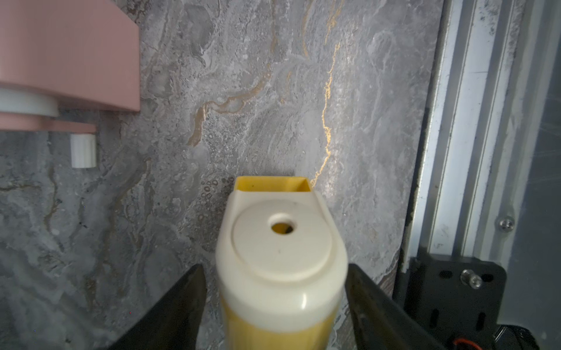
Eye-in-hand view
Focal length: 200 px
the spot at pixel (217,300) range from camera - 15.5 cm
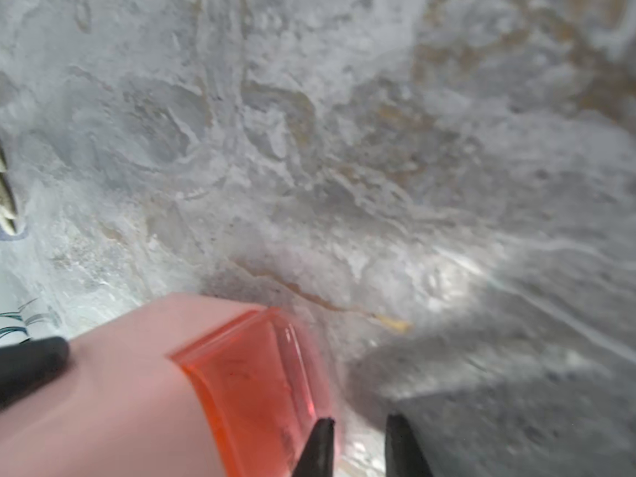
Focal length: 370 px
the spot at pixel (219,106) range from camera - 10.5 cm
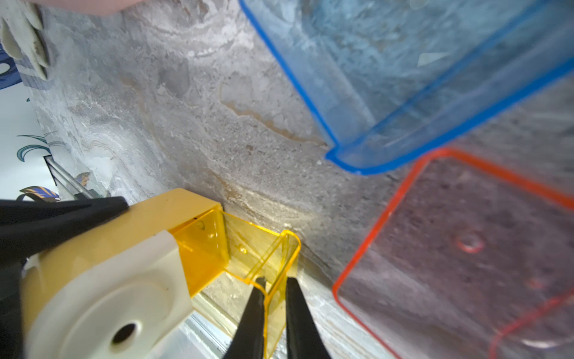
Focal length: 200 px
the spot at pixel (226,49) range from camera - 9.1 cm
